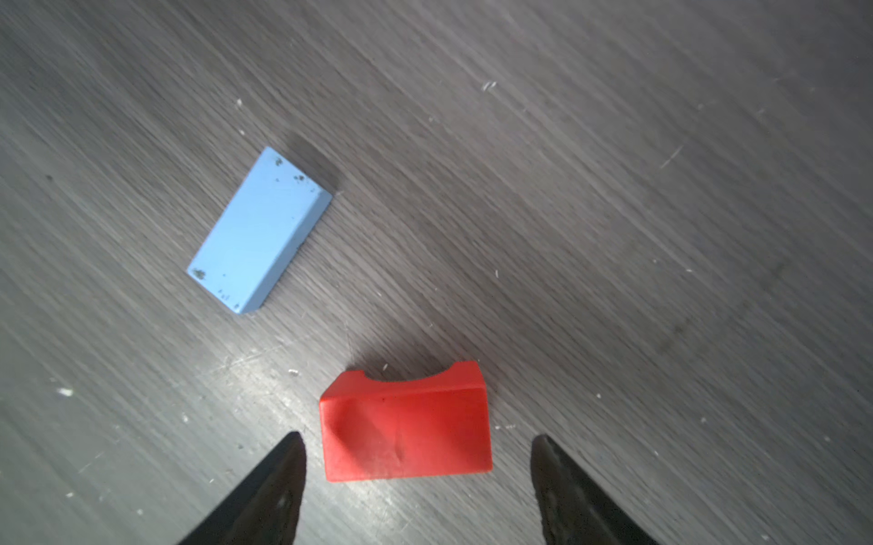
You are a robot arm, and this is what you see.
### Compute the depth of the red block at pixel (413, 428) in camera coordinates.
10 cm.

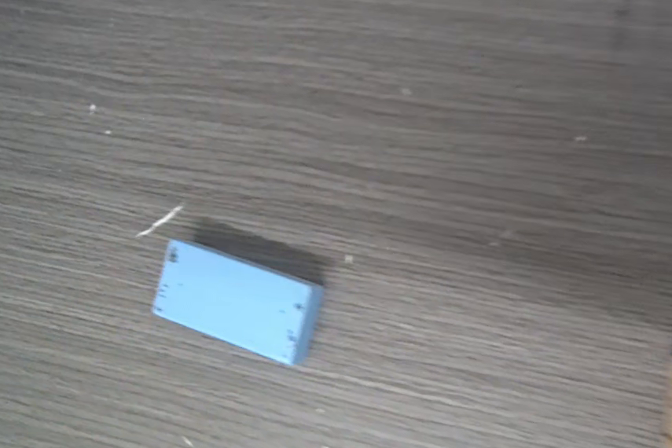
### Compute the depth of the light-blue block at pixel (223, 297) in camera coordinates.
20 cm.

